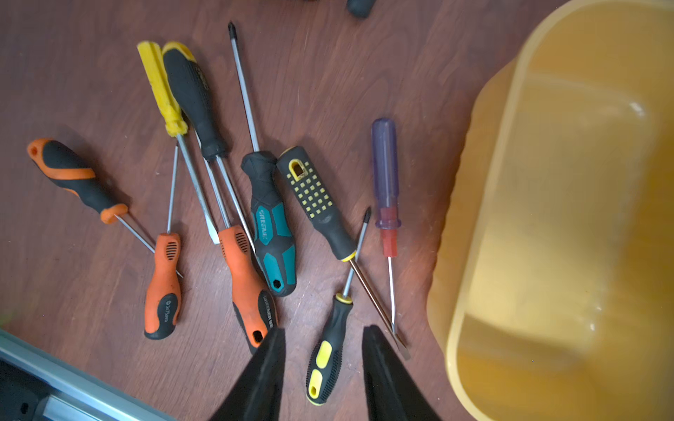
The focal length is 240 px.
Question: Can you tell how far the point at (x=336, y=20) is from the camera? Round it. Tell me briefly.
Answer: Estimated at 8in.

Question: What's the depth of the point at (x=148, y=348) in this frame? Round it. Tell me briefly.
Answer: 9in or so.

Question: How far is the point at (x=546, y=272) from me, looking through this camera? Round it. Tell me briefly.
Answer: 8in, roughly.

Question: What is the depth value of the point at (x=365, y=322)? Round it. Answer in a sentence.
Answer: That's 8in.

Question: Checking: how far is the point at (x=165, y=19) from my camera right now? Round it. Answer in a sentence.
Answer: I'd say 8in.

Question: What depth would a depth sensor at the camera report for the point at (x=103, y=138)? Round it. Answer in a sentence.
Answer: Its depth is about 8in.

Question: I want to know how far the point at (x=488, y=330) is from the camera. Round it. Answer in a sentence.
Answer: That's 8in.

